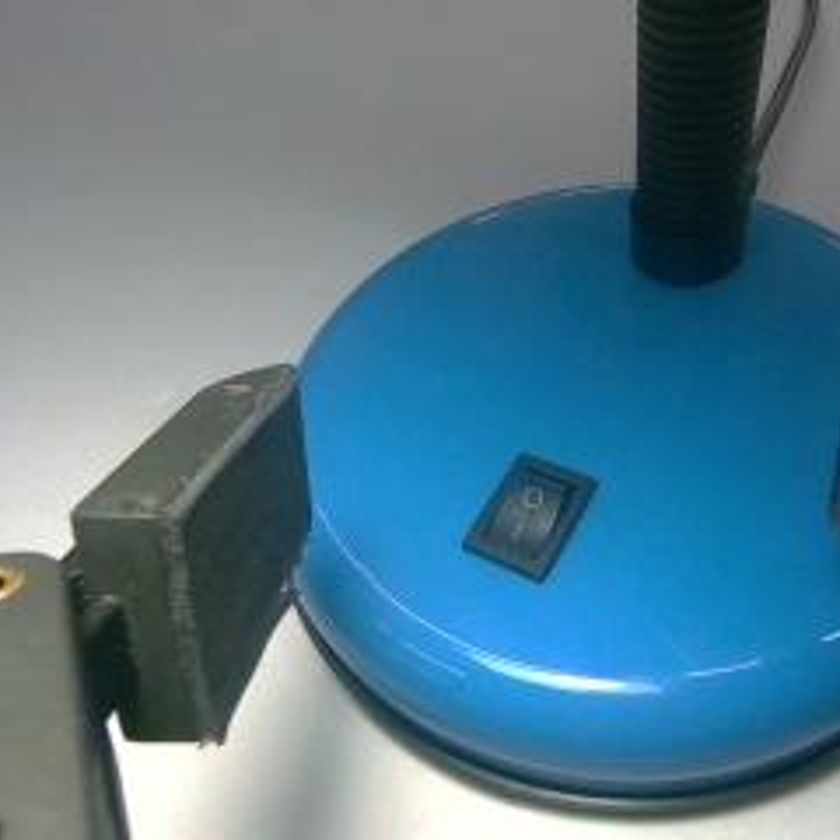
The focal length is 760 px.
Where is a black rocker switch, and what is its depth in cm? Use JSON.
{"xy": [530, 516], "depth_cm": 12.7}
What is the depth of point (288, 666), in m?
0.142
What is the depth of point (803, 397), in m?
0.139
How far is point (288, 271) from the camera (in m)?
0.216
